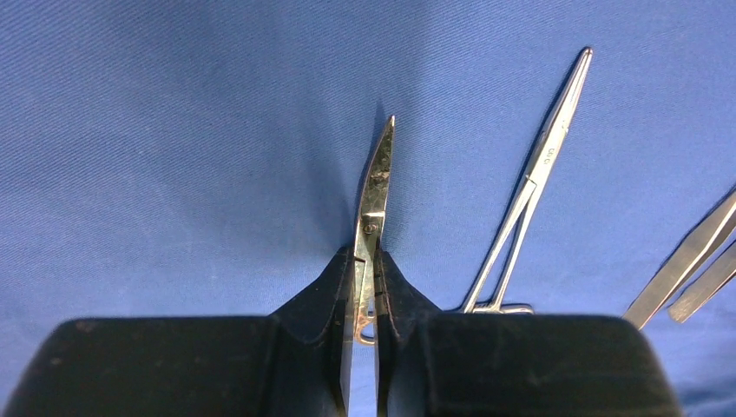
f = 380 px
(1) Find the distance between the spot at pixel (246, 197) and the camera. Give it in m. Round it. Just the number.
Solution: 0.12
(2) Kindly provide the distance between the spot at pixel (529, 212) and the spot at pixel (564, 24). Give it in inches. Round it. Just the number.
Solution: 3
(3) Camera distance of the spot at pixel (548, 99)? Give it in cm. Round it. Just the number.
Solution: 11
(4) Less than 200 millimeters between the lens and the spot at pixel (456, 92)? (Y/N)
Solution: Y
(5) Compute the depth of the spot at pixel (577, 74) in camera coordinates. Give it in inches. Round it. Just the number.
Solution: 4
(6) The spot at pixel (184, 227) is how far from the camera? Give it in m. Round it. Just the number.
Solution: 0.13
